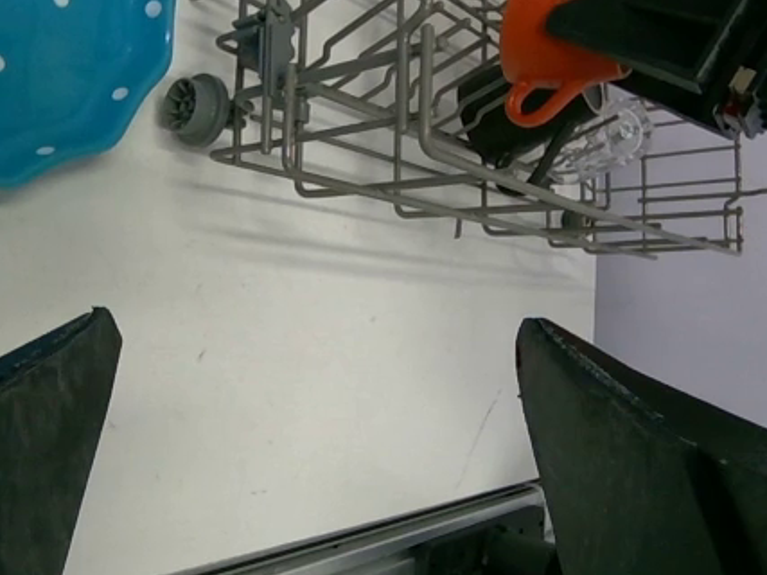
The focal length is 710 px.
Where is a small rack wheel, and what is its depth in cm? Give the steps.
Pixel: (198, 105)
Endpoints: (197, 76), (197, 146)
Apparent size = 146 − 76 = 70 px
True size ≈ 3.3 cm
Distance from the camera = focal length × true size ÷ apparent size = 710 × 3.3 ÷ 70 = 33.5 cm
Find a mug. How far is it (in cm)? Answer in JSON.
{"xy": [537, 60], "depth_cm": 33.9}
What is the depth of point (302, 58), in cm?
40.2
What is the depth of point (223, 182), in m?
0.39
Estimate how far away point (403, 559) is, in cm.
50.3
